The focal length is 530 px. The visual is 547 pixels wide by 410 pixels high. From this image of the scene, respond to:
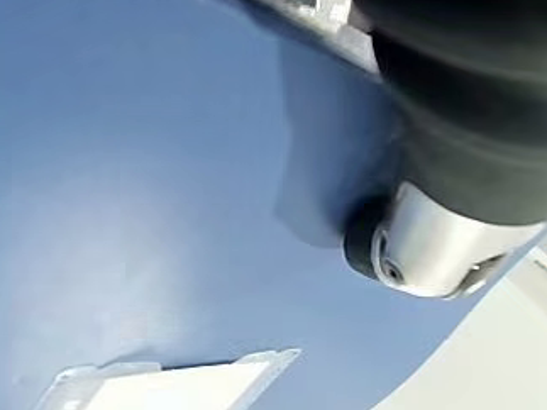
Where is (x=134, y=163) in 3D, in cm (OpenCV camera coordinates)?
(-2.6, -0.8, 9.7)

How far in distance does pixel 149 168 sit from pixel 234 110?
0.77 inches

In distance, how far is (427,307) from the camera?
154 mm

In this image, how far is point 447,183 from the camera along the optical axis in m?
0.079

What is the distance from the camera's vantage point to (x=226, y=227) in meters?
0.117

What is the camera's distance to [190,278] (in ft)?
0.408

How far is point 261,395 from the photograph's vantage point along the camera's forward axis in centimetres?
17.5

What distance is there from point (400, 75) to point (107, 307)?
3.31 inches

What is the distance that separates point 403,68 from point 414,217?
2.8 centimetres

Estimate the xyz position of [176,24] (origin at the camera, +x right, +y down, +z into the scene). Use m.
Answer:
(-0.015, -0.028, 0.081)

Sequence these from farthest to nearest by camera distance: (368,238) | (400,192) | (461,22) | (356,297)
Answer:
(356,297)
(368,238)
(400,192)
(461,22)

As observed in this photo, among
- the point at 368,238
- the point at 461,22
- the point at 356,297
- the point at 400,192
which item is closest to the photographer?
the point at 461,22

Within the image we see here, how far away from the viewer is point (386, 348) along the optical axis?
16.4 cm

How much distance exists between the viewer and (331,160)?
0.110 metres

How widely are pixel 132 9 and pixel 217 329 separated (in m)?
0.091

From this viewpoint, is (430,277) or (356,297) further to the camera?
(356,297)

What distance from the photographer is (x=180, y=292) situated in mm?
127

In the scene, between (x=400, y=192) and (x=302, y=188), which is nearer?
(x=400, y=192)

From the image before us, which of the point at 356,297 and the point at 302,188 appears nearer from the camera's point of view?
the point at 302,188

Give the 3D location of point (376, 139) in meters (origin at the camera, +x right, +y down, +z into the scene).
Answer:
(0.020, -0.013, 0.106)

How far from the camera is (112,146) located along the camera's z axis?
92mm

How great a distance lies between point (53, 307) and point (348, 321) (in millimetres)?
80

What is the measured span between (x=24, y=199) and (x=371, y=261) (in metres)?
0.070
